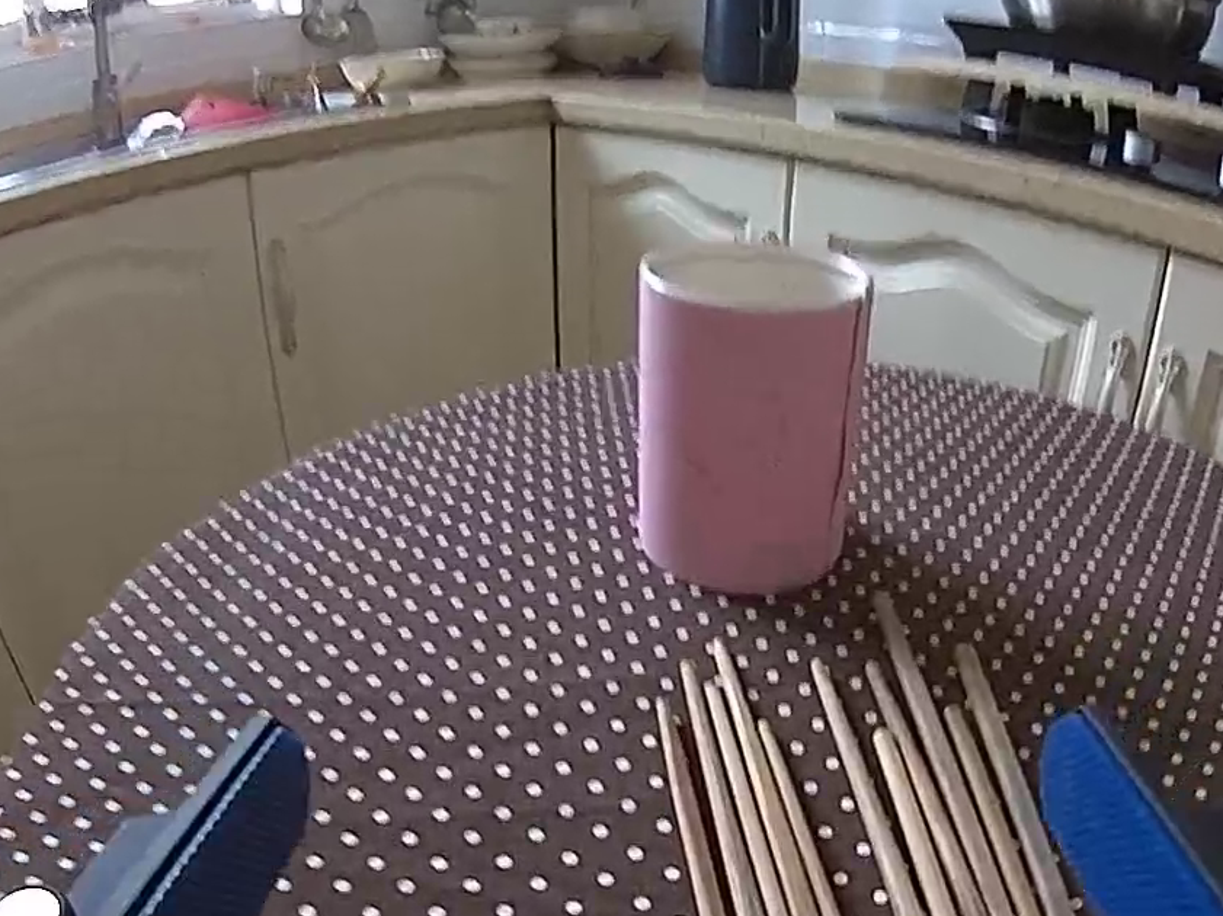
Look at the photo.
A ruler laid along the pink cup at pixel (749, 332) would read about 136 millimetres.
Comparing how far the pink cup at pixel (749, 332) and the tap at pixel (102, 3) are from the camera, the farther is the tap.
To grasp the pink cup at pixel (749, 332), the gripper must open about 78 millimetres.
